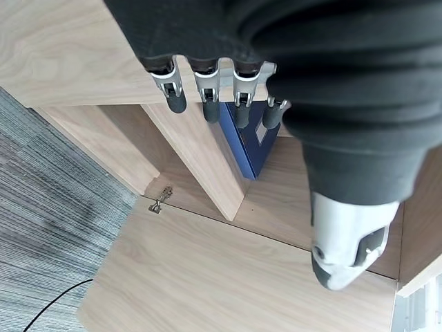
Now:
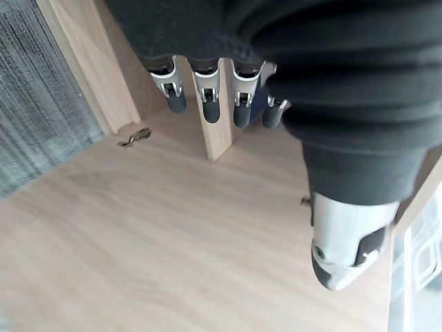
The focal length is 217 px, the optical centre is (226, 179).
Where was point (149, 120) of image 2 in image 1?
[167, 172]
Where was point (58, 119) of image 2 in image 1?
[96, 201]
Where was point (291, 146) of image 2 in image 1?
[299, 195]
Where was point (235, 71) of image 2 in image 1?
on the gripper
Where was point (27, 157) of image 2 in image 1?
[84, 238]
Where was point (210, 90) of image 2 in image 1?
on the gripper
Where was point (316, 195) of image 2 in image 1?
on the gripper
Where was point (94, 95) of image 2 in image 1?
[118, 174]
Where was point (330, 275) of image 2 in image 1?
on the gripper
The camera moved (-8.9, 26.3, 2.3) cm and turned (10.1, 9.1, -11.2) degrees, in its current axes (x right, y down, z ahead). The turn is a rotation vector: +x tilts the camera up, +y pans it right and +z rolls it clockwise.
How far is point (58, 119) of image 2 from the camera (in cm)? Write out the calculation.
In image 1: (96, 201)
Lens distortion: small
Corrected for the turn = (96, 201) rotated by (-10.1, -9.1, 11.2) degrees = (33, 212)
Parallax in y = 212 - 119 = 93 px
Pixels from centre = 212 - 179 = 33 px
Depth = (focal length * move down - pixels from centre * move ahead) / parallax = (217 * 26.3 - 33 * 2.3) / 93 = (5707.1 - 75.9) / 93 = 5631.2 / 93 = 60.6 cm
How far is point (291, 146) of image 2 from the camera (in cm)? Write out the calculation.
In image 1: (299, 195)
Lens distortion: small
Corrected for the turn = (299, 195) rotated by (-10.1, -9.1, 11.2) degrees = (256, 243)
Parallax in y = 243 - 146 = 97 px
Pixels from centre = 243 - 179 = 64 px
Depth = (focal length * move down - pixels from centre * move ahead) / parallax = (217 * 26.3 - 64 * 2.3) / 97 = (5707.1 - 147.2) / 97 = 5559.9 / 97 = 57.3 cm
